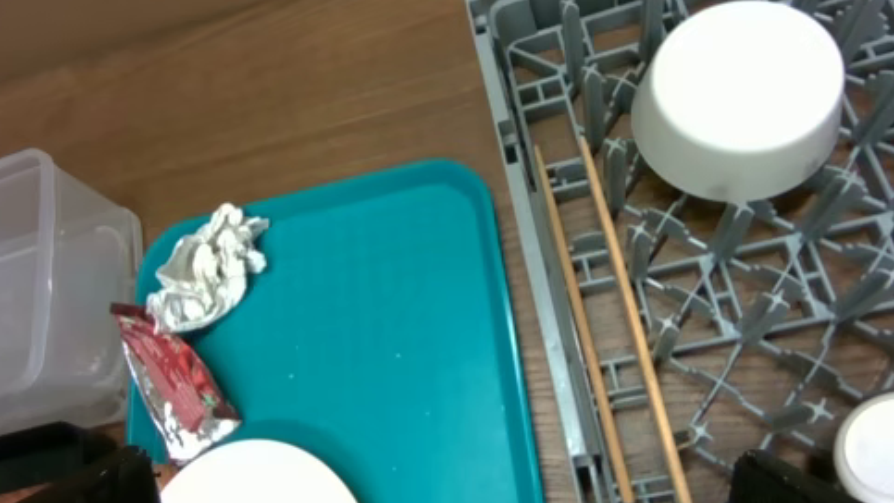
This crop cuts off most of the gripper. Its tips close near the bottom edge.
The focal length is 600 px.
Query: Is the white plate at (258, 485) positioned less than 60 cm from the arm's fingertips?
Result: yes
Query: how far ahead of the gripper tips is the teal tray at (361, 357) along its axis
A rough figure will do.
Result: Only counting the approach direction, the teal tray at (361, 357) is forward of the fingertip plane by 29 cm.
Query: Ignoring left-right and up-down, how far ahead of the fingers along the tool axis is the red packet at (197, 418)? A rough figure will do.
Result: Counting only the direction the gripper points, the red packet at (197, 418) is ahead of the jaw tips by 26 cm.
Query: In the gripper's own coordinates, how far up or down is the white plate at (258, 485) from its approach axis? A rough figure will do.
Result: The up/down offset of the white plate at (258, 485) from the tool axis, in the gripper's frame, is 24 cm down.
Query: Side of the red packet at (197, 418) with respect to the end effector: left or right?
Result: To reach the red packet at (197, 418), the hand has to go left.
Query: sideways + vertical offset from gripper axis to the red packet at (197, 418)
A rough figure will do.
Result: To center the red packet at (197, 418) on the tool axis, the gripper moves 17 cm left and 20 cm down.
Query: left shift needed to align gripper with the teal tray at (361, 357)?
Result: yes
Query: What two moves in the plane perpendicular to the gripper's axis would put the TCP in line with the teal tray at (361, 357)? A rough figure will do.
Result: To center the teal tray at (361, 357) on the tool axis, the gripper moves 6 cm left and 17 cm down.
